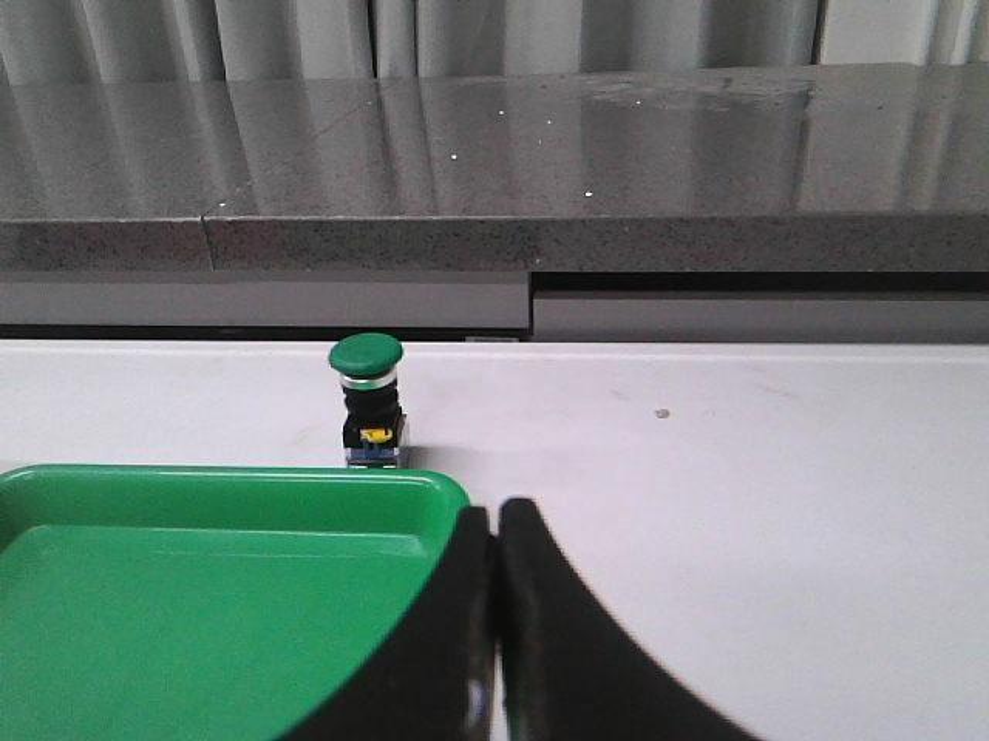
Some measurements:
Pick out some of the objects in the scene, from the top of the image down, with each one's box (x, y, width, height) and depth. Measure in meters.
1. black bottle green cap: [328, 332, 75, 45]; 0.391 m
2. green tray: [0, 466, 467, 275]; 0.347 m

